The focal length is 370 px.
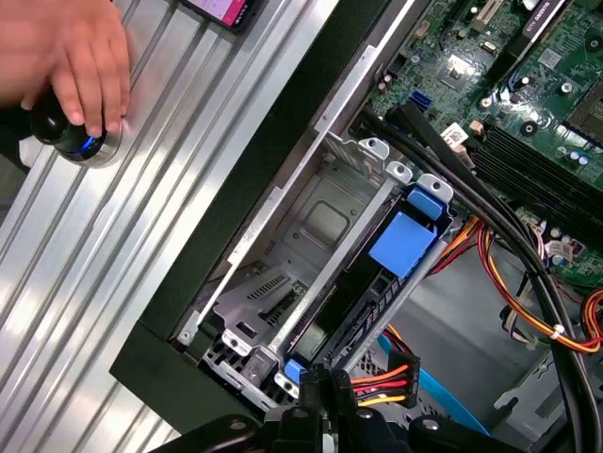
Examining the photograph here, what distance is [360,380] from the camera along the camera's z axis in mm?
169

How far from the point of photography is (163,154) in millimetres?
373

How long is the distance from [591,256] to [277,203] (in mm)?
262

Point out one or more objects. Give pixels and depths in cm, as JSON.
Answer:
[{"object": "power connector", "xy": [382, 385], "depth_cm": 17.2}]

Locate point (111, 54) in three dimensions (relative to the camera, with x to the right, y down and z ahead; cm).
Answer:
(-17.6, -16.3, 34.1)

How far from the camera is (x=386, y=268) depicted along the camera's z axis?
0.180 metres

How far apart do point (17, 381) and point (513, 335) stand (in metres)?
0.515

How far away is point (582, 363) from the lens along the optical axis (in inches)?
8.53

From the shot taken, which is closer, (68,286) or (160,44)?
(160,44)

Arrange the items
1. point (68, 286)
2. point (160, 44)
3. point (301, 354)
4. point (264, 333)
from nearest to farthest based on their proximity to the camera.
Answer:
point (301, 354) → point (264, 333) → point (160, 44) → point (68, 286)

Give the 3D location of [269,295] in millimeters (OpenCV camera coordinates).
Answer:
(-23, 47, 271)

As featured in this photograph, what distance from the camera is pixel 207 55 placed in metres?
0.359

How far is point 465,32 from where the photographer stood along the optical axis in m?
0.292

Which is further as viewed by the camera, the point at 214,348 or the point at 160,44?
the point at 160,44

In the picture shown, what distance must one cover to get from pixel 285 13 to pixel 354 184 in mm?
171

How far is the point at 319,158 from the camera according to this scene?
317mm

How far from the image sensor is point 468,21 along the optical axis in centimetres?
29.3

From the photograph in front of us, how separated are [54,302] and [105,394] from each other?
116mm
